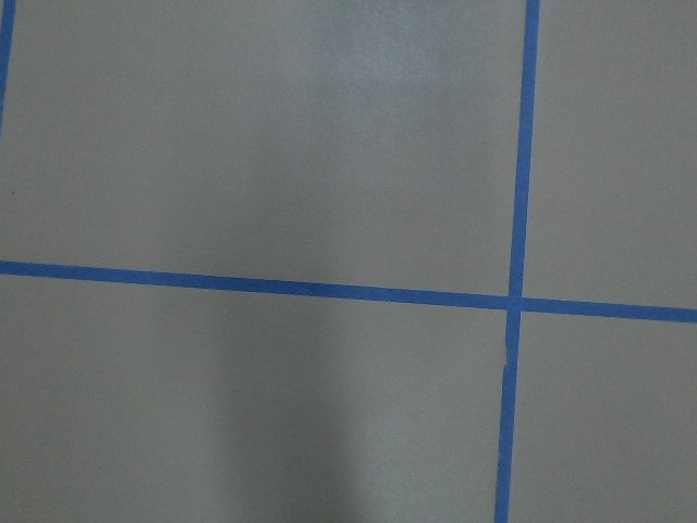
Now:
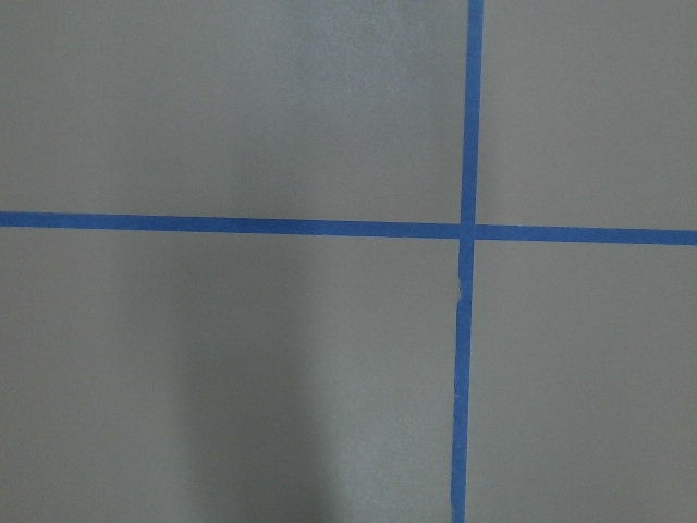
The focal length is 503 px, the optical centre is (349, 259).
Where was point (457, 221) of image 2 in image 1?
[505, 294]
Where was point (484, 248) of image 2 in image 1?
[529, 320]
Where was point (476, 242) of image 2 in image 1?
[523, 313]
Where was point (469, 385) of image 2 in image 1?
[512, 446]
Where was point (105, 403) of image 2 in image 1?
[176, 446]
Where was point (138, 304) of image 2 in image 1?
[212, 356]
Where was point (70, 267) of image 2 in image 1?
[152, 320]
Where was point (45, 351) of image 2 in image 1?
[125, 395]
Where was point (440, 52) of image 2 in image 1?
[494, 141]
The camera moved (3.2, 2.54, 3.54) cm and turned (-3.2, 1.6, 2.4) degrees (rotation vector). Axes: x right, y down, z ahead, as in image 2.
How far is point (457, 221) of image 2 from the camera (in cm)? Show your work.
Match in image 1: (505, 294)
Lens distortion: small
Corrected for the turn = (505, 294) rotated by (3.2, -1.6, -2.4) degrees = (490, 259)
Parallax in y = 259 - 221 = 38 px
Pixels from centre = 259 - 259 = 0 px
Depth = (focal length × move down - pixels from centre × move ahead) / parallax = (503 × 2.54 - 0 × 3.54) / 38 = (1277.62 - 0) / 38 = 1277.62 / 38 = 33.6 cm
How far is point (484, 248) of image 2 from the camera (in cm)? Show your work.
Match in image 1: (529, 320)
Lens distortion: small
Corrected for the turn = (529, 320) rotated by (3.2, -1.6, -2.4) degrees = (514, 284)
Parallax in y = 284 - 248 = 36 px
Pixels from centre = 284 - 259 = 25 px
Depth = (focal length × move down - pixels from centre × move ahead) / parallax = (503 × 2.54 - 25 × 3.54) / 36 = (1277.62 - 88.5) / 36 = 1189.12 / 36 = 33.0 cm
